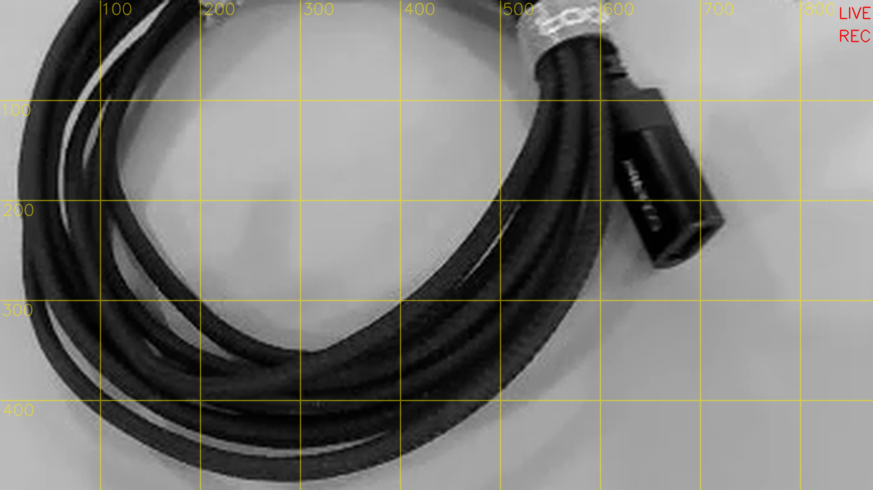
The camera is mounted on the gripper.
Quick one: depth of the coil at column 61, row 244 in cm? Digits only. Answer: 17.5
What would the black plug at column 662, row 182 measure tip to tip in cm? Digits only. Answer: 3.8
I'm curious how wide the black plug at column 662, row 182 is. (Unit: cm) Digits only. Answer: 1.4
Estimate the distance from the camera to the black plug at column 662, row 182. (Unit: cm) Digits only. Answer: 16.0
